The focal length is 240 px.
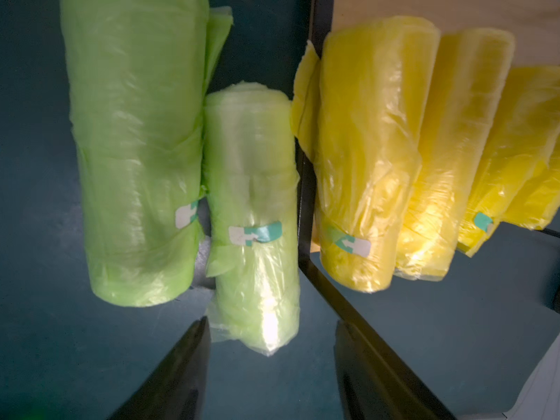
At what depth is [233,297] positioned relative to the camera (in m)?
0.13

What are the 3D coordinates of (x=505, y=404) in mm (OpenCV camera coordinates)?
(496, 402, 547)

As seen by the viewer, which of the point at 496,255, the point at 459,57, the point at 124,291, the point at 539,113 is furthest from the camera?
the point at 496,255

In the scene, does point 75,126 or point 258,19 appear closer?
point 75,126

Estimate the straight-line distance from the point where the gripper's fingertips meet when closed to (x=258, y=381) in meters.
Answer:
0.17

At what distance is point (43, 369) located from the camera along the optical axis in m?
0.15

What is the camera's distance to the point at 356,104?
0.345 ft

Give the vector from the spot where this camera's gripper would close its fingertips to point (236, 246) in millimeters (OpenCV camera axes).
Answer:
(-20, -30, 25)

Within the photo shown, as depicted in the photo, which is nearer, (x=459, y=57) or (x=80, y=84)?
(x=80, y=84)

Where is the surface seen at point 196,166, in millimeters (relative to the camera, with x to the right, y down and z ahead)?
(-39, -19, 107)

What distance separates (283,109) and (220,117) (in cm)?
2.9

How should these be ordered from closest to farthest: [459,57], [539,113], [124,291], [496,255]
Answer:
[124,291] < [459,57] < [539,113] < [496,255]

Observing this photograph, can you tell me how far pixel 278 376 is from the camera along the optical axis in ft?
0.78

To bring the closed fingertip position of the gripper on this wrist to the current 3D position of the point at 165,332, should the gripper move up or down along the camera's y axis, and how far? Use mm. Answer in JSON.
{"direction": "down", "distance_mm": 37}

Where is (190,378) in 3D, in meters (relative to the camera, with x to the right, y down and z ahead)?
(-0.029, 0.051, 0.077)

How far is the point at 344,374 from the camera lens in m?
0.09

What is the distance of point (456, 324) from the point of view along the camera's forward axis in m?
0.34

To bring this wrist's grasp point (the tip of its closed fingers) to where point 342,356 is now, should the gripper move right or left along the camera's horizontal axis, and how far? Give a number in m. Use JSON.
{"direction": "right", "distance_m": 0.027}

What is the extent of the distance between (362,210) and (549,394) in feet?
2.58

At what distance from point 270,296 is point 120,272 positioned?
73 mm

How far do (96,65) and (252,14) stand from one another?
0.295ft

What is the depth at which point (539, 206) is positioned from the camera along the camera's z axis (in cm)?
20.0

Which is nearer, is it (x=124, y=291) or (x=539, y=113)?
(x=124, y=291)

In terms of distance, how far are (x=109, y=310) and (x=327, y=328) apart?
0.619 feet

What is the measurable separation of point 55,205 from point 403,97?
18.1 centimetres

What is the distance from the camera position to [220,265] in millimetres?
129

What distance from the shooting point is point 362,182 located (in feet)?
0.38
